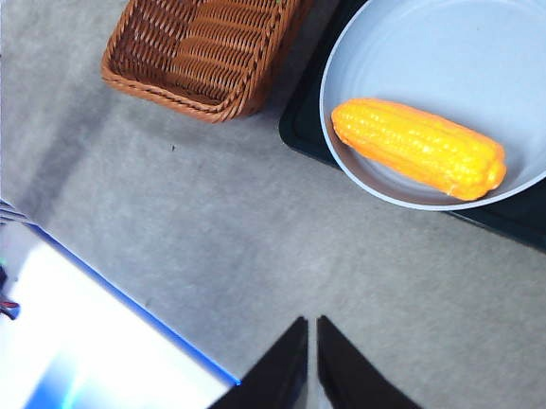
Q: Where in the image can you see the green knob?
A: I can't find the green knob in this picture.
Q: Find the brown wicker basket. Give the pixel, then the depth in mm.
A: column 203, row 48, 447 mm
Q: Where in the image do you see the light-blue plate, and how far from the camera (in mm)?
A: column 454, row 48, 335 mm
